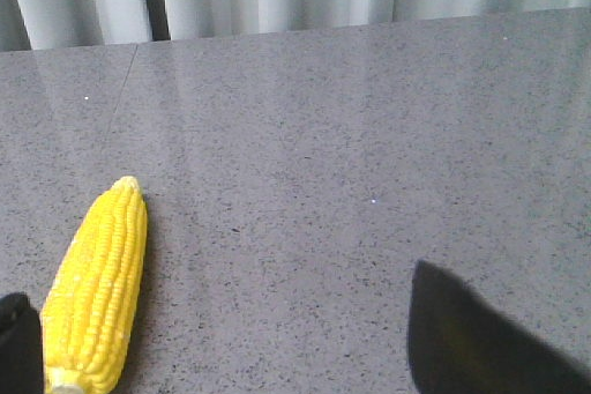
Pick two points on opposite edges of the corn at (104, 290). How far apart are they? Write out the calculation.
Physical size ≈ 4.7 cm
Edge pixels: (54, 280), (136, 297)
Apparent size = √((136 - 54)² + (297 - 280)²) = 84 px
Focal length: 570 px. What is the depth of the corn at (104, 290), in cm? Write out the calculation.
Distance from the camera = focal length · physical size / apparent size = 570 · 4.7 / 84 = 31.9 cm
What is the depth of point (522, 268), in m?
0.362
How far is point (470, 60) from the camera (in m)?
0.595
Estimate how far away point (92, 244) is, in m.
0.349
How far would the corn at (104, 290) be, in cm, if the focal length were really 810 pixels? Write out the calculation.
Distance from the camera = focal length · physical size / apparent size = 810 · 4.7 / 84 = 45.3 cm
